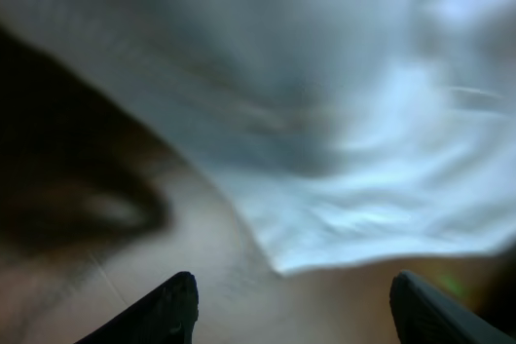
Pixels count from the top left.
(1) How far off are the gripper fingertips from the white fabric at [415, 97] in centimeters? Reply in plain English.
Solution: It's 10.1 centimetres.
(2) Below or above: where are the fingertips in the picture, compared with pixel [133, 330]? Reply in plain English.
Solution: In the picture, the fingertips are above pixel [133, 330].
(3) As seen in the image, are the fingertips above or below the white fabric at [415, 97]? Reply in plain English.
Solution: The fingertips appear below the white fabric at [415, 97] in the image.
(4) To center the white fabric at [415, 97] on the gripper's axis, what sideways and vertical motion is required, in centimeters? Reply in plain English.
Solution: Move 5.6 centimetres right and 4.1 centimetres up.
